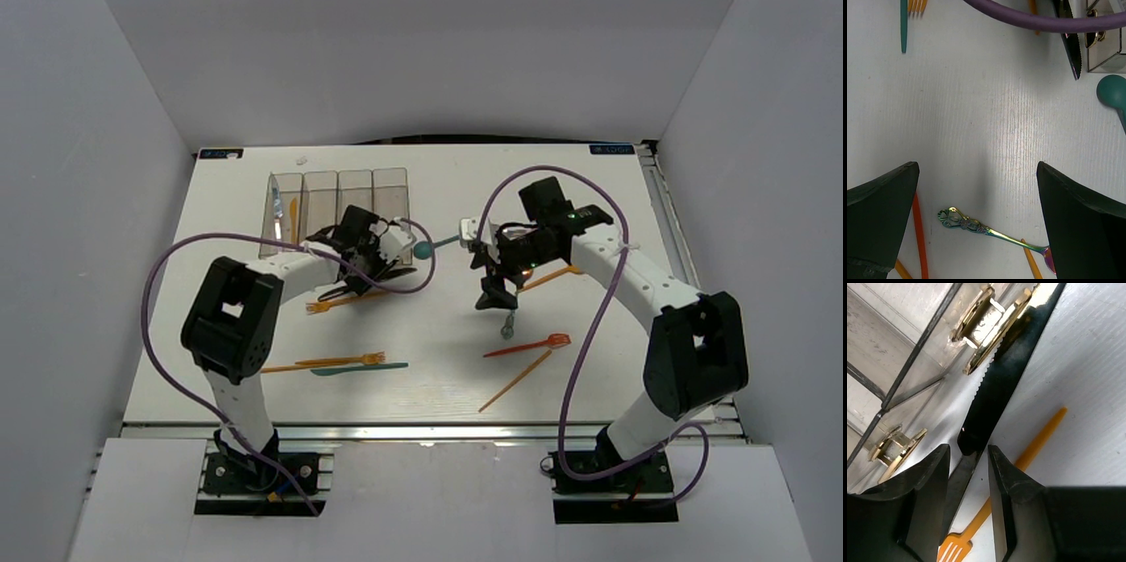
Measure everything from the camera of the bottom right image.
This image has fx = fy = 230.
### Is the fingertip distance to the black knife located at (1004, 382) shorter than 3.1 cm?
No.

